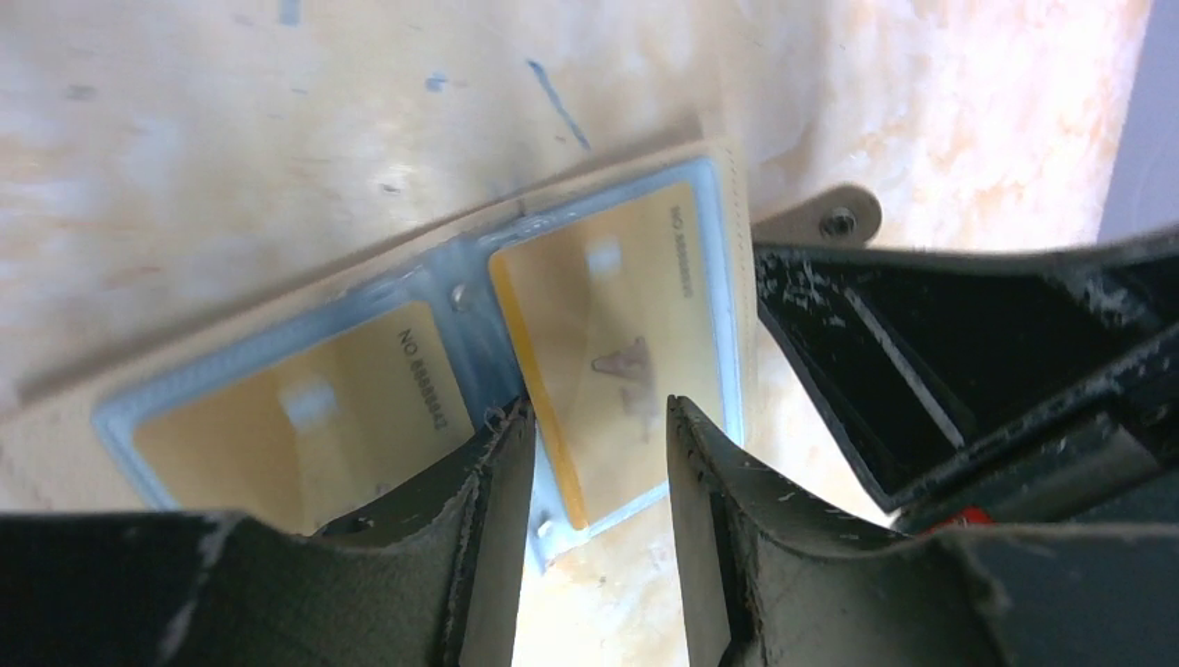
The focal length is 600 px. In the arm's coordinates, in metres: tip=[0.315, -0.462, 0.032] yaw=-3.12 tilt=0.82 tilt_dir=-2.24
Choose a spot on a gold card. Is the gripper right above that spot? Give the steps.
Gold card: pixel (305, 438)
Where the gripper would land: (581, 400)
Offset right in the picture ≈ -0.065 m
Offset up in the picture ≈ 0.005 m, after correcting for the viewing angle (in raw pixels, the point is below the landing spot)
Picture right, in the arm's axes = (cos(yaw), sin(yaw)) = (cos(-3.12), sin(-3.12)) = (-1.000, -0.022)
Picture up, in the arm's axes = (-sin(yaw), cos(yaw)) = (0.022, -1.000)
Move = offset right × picture right + offset up × picture up = -0.065 × (-1.000, -0.022) + 0.005 × (0.022, -1.000) = (0.065, -0.004) m
Target = tip + move = (0.315, -0.462) + (0.065, -0.004) = (0.380, -0.466) m
Length of the move = √(0.065² + (-0.004)²) = 0.065 m
Lined up (within 0.02 m)? 0.065 ≥ 0.02, so no
